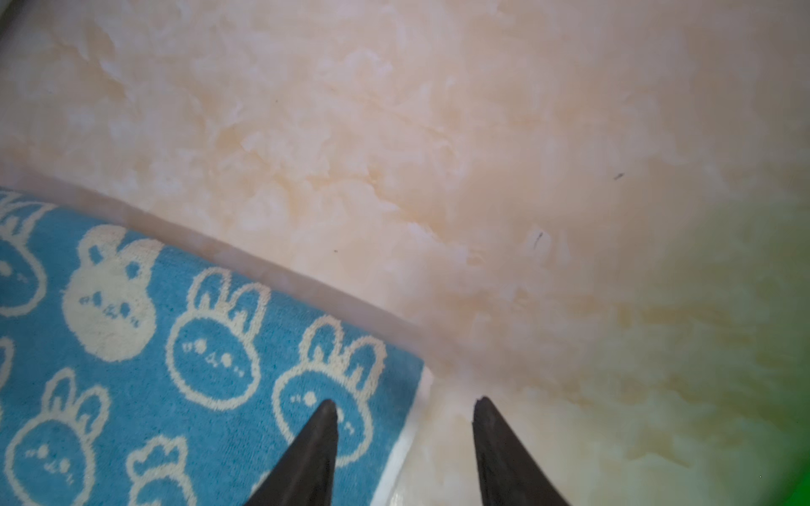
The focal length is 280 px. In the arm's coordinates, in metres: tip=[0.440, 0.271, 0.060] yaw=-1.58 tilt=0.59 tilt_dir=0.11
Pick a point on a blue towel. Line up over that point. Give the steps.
Blue towel: pixel (170, 371)
Going straight down, the gripper lands at: (406, 380)
Offset right in the picture ≈ -0.116 m
Offset up in the picture ≈ 0.002 m
Picture right, in the arm's axes = (cos(yaw), sin(yaw)) = (cos(-1.58), sin(-1.58)) = (-0.009, -1.000)
Picture up, in the arm's axes = (-sin(yaw), cos(yaw)) = (1.000, -0.009)
Move = offset right · picture right + offset up · picture up = -0.116 · (-0.009, -1.000) + 0.002 · (1.000, -0.009) = (0.003, 0.116) m
Goal = tip + move = (0.440, 0.271) + (0.003, 0.116) = (0.443, 0.387) m
Distance to move = √(0.003² + 0.116²) = 0.116 m
Lined up already (within 0.02 m)? 0.116 ≥ 0.02, so no
